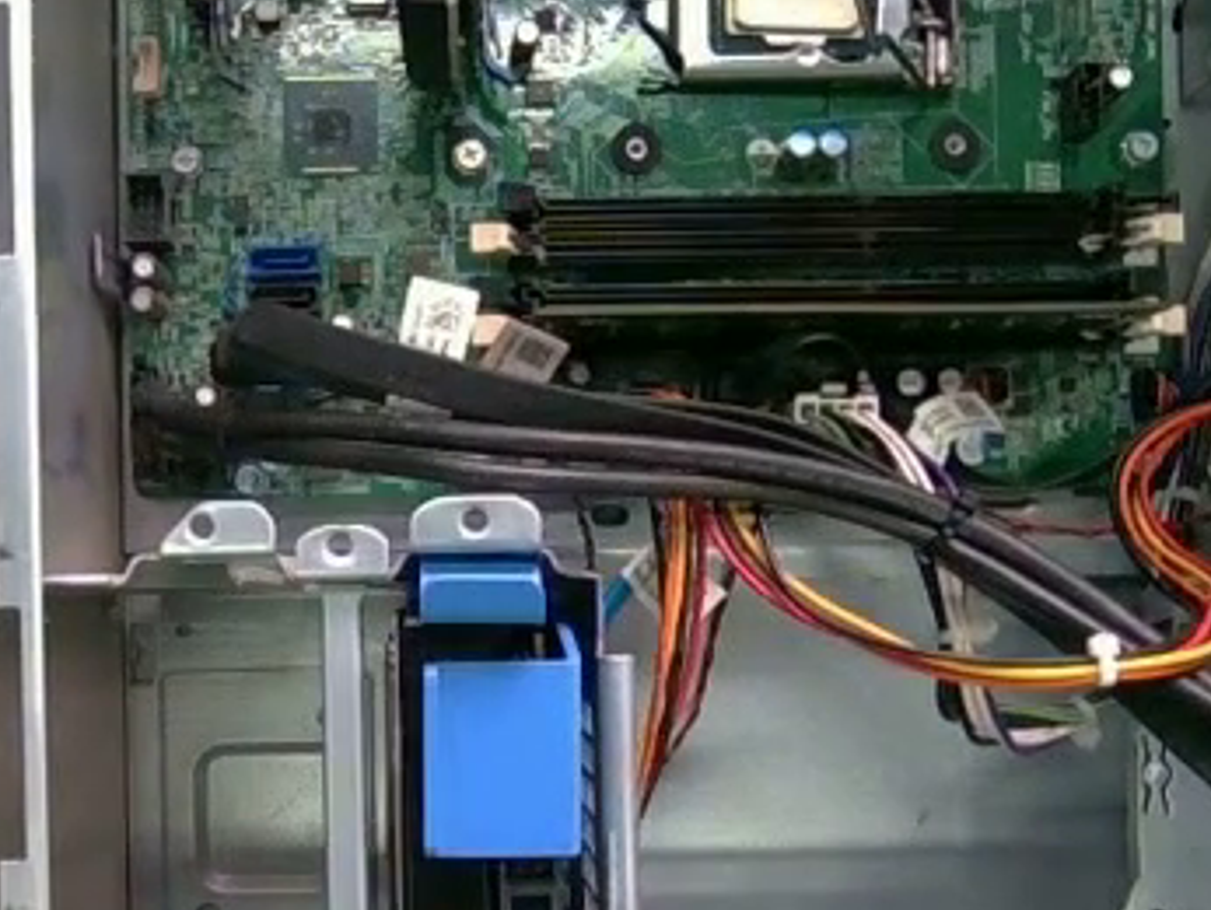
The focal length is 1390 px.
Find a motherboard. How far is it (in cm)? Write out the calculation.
Position in the image: (694, 71)
Edge pixels: (124, 119), (1163, 119)
Size in the image = 1163 − 124 = 1039 px
Physical size ≈ 24.4 cm
Distance from the camera = focal length × physical size / size in the image = 1390 × 24.4 / 1039 = 32.6 cm
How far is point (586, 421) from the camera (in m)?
0.256
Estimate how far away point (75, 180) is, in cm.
29.3
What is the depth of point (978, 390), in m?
0.314
